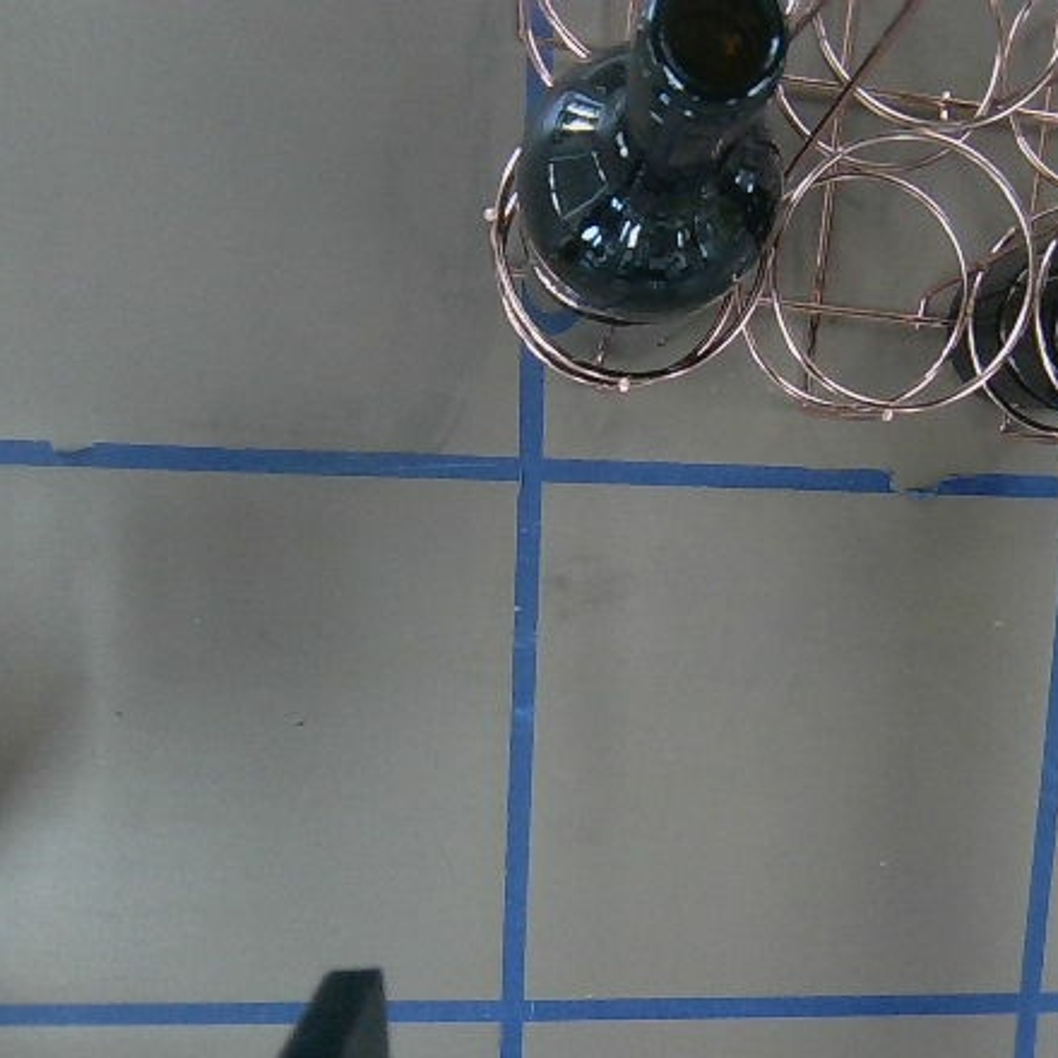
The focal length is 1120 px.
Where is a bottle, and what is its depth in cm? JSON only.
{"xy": [648, 167], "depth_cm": 25.4}
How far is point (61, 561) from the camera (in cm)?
45.1
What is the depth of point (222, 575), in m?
0.458
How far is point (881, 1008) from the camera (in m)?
0.511
